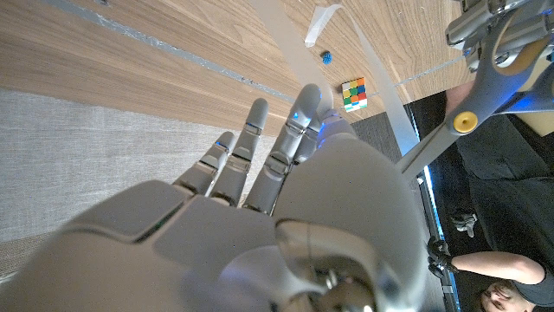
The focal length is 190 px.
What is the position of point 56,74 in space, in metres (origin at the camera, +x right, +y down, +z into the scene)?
(-0.388, -0.140, 0.334)

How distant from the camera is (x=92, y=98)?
1.347 ft

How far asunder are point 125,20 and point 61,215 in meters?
0.359

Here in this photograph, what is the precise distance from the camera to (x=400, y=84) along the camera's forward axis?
1.865 ft

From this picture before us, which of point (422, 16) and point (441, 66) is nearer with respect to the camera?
point (422, 16)

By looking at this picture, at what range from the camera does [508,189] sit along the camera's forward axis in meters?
0.915

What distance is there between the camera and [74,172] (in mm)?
393

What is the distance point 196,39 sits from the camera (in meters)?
0.306

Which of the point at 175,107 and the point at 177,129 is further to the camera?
the point at 177,129

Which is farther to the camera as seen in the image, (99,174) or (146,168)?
(146,168)

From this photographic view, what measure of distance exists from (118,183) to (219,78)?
320mm

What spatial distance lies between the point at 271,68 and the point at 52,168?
465 millimetres

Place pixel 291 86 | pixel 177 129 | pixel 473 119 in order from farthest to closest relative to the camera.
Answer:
pixel 177 129 > pixel 291 86 > pixel 473 119

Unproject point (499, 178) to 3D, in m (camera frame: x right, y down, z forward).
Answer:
(1.067, 0.070, 0.940)

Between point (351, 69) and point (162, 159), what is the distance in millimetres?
525

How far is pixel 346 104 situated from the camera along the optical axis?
1.668 feet

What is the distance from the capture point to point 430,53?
1.436 ft

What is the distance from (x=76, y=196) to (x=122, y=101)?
20.4cm

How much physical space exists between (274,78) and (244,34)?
139mm

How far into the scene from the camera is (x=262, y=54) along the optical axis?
0.359 metres

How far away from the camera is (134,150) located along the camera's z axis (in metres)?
0.476

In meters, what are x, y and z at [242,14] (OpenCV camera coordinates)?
(-0.054, -0.196, 0.276)

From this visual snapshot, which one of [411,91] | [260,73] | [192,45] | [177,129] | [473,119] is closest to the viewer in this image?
[473,119]
